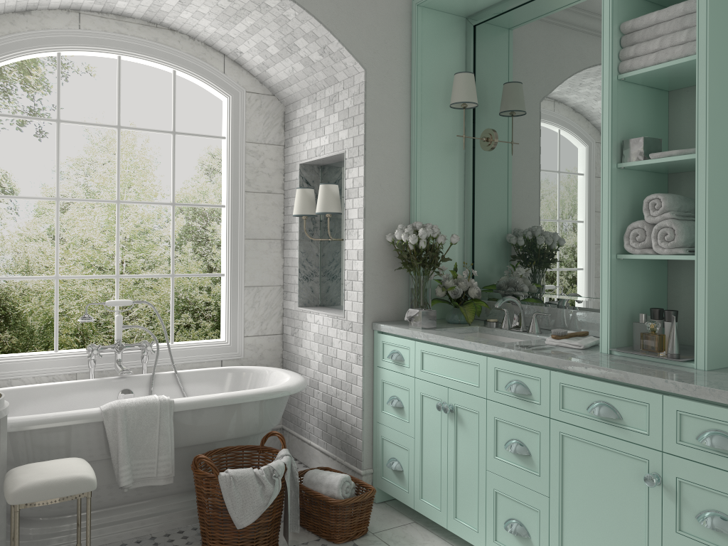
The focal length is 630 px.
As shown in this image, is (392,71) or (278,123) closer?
(392,71)

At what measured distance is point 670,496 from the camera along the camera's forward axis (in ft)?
7.55

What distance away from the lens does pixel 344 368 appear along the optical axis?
4178mm

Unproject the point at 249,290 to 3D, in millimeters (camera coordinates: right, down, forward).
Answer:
(-881, 339, 4866)

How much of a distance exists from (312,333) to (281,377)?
16.4 inches

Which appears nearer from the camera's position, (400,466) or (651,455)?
(651,455)

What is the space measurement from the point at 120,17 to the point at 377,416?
10.6 ft

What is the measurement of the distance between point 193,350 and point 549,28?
3252 millimetres

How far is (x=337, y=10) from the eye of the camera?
3885 millimetres

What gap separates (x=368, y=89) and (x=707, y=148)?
6.93 feet

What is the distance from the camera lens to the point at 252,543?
318 centimetres

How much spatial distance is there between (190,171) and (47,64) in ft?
7.88

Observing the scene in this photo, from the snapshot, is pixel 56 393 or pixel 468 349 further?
pixel 56 393

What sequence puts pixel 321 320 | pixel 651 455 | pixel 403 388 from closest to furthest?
pixel 651 455 → pixel 403 388 → pixel 321 320

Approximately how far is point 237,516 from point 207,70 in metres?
3.13

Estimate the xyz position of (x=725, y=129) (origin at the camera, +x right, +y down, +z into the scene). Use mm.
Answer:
(1459, -474, 2542)

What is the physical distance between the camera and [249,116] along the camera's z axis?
16.0 feet

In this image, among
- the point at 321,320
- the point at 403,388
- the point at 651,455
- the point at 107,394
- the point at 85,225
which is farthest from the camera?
the point at 85,225

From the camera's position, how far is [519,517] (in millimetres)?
2941

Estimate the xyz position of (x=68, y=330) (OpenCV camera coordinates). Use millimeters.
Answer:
(-4149, 1186, 8848)

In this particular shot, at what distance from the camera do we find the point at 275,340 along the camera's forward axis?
4.98 meters

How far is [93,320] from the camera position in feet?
13.5

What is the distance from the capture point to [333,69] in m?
4.19
